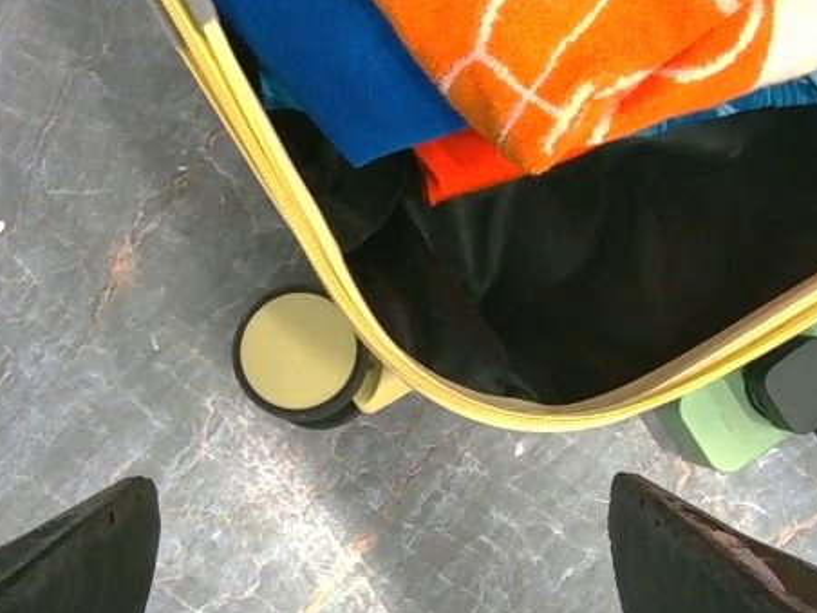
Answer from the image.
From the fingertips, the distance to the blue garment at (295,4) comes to 19.8 centimeters.
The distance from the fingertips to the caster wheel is 16.3 centimeters.
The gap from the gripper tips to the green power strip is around 24.7 centimeters.
